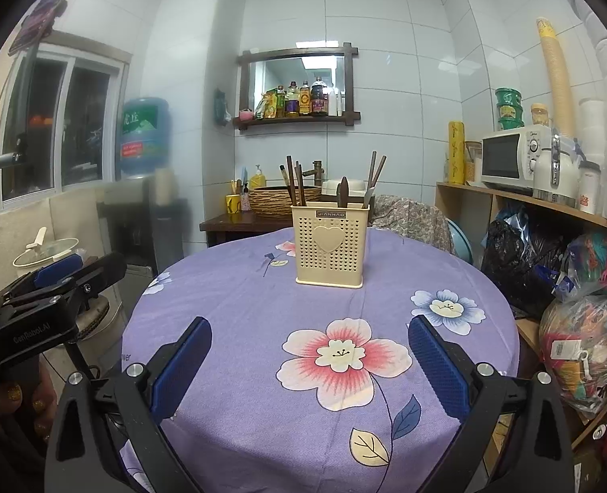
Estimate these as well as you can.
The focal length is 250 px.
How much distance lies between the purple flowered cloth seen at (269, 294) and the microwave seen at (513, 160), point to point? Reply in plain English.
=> Looks like 101.8cm.
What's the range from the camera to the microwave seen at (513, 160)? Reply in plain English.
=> Looks like 66.5cm.
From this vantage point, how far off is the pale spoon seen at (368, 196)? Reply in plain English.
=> Roughly 44.5cm.
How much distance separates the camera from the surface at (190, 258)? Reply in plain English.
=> 62.3cm, roughly.
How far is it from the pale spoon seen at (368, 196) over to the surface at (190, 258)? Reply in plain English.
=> approx 48.1cm
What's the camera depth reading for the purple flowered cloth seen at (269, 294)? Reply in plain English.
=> Looks like 44.6cm.
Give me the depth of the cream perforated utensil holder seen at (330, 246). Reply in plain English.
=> I'd estimate 45.0cm.
